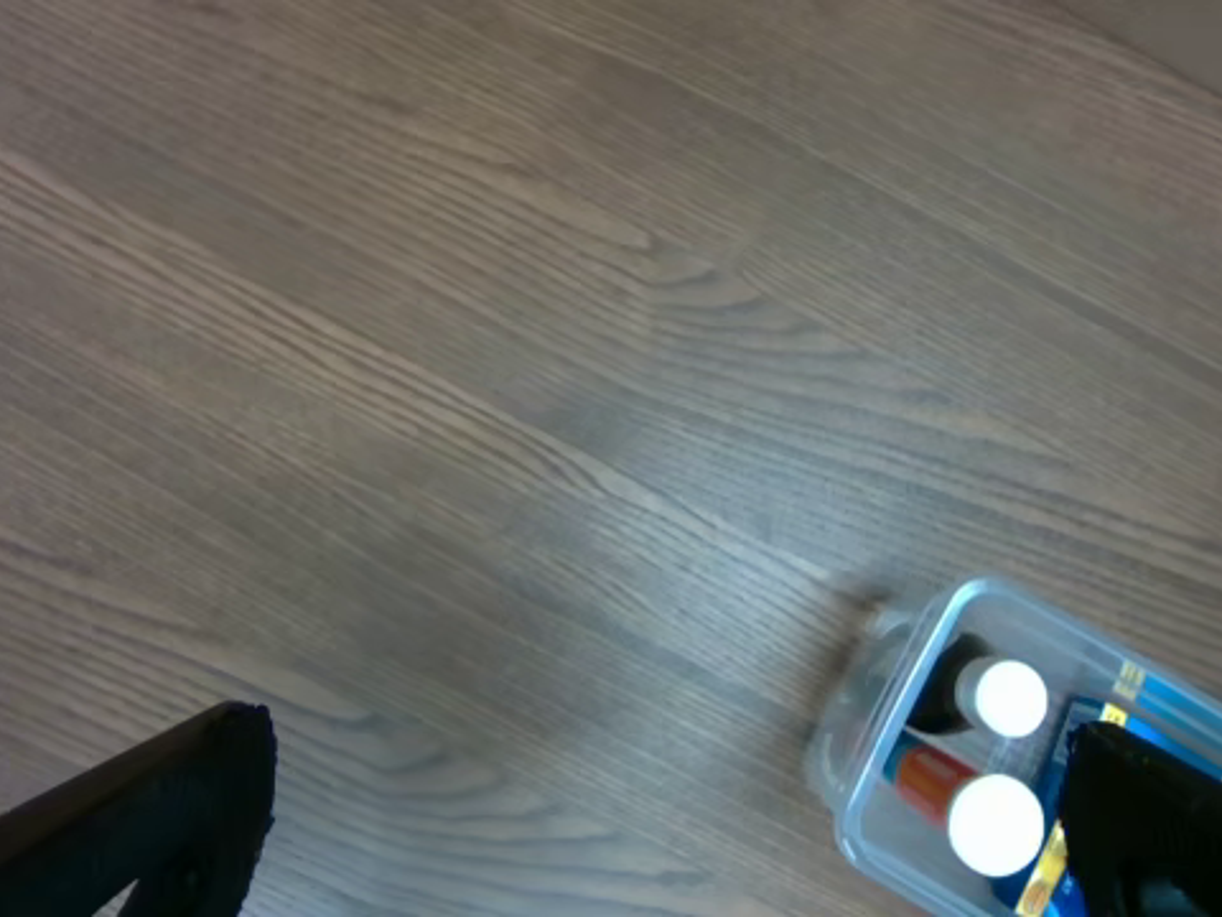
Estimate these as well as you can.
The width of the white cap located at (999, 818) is 0.034 m.
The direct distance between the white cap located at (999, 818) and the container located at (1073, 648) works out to 0.105 m.
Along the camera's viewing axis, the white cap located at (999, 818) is 0.292 m out.
